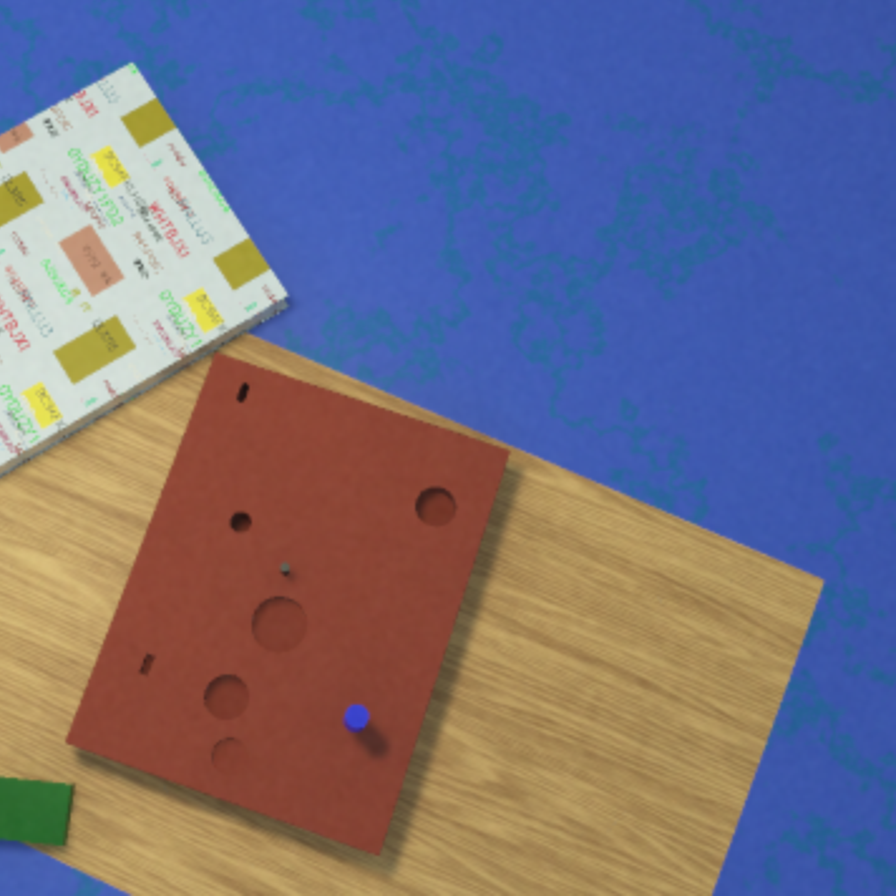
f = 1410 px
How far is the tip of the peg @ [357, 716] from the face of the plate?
3.6 cm
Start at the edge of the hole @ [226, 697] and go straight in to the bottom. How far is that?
0.8 cm
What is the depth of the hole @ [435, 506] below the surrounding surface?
1.2 cm
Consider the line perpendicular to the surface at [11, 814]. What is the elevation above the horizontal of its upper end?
90 degrees
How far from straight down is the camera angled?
16 degrees
